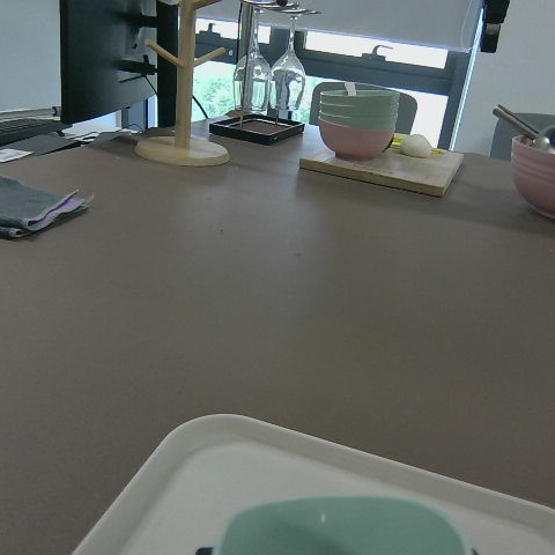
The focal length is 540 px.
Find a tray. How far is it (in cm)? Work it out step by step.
Location: (263, 130)
Endpoints: (214, 122), (295, 135)
Size in pixels = √((295 − 214)² + (135 − 122)²) = 82 px
Physical size ≈ 16.9 cm
Depth = focal length × physical size / size in pixels = 540 × 16.9 / 82 = 111.3 cm
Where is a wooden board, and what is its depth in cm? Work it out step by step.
Location: (427, 176)
Endpoints: (300, 167), (454, 174)
Size in pixels = √((454 − 300)² + (174 − 167)²) = 154 px
Physical size ≈ 26.1 cm
Depth = focal length × physical size / size in pixels = 540 × 26.1 / 154 = 91.5 cm
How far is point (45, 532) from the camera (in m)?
0.231
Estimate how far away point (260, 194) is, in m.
0.718
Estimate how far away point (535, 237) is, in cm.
69.6
